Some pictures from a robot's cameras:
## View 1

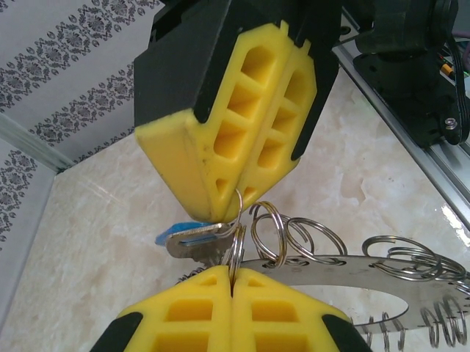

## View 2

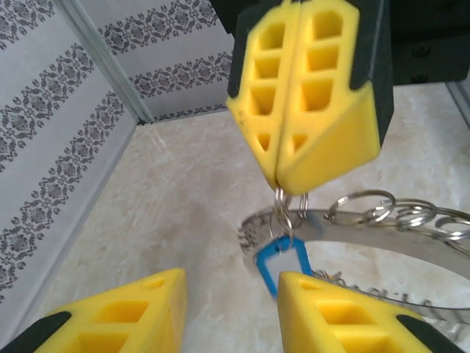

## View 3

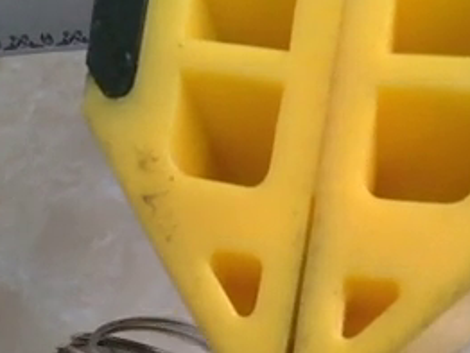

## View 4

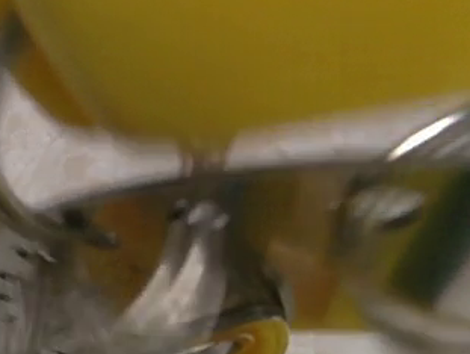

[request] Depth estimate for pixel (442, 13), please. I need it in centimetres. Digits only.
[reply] 3.2
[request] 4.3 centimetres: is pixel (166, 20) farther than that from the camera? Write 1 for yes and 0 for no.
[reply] 0
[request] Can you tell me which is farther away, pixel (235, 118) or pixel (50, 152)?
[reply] pixel (50, 152)
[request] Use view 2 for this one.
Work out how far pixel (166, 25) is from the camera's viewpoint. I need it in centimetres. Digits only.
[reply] 65.0
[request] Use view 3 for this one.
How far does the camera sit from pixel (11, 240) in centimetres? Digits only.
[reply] 51.5
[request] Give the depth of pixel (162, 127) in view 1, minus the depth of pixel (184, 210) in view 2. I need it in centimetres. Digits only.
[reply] -44.8
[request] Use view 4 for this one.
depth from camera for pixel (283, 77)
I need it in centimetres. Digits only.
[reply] 3.2
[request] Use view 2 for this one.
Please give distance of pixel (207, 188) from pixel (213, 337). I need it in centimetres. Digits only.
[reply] 25.9
